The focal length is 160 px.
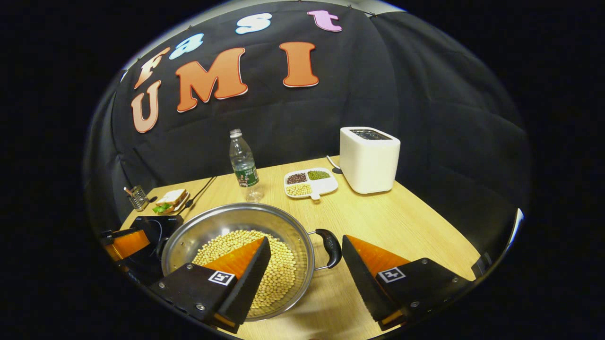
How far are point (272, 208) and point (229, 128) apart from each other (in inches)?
20.45

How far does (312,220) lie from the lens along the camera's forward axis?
32.0cm

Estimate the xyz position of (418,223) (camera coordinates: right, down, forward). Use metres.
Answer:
(0.250, 0.123, 0.245)

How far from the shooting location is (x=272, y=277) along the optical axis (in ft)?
0.576

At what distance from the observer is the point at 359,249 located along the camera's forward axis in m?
0.109

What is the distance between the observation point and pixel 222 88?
481 mm

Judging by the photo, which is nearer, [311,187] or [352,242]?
[352,242]

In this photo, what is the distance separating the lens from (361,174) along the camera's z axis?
33.7cm

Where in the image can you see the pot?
(238, 246)

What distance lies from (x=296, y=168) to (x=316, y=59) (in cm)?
57.3

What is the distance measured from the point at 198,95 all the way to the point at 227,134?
272 millimetres

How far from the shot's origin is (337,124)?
672mm

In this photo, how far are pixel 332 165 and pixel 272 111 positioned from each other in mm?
360

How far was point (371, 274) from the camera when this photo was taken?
0.071m

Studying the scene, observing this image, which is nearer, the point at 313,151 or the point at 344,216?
the point at 344,216

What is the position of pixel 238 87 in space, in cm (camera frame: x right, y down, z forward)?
(-27.6, -41.6, 49.8)

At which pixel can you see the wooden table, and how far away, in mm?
[402,222], 262 mm

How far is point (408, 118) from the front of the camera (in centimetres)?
55.4

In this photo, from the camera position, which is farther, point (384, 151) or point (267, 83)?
point (267, 83)
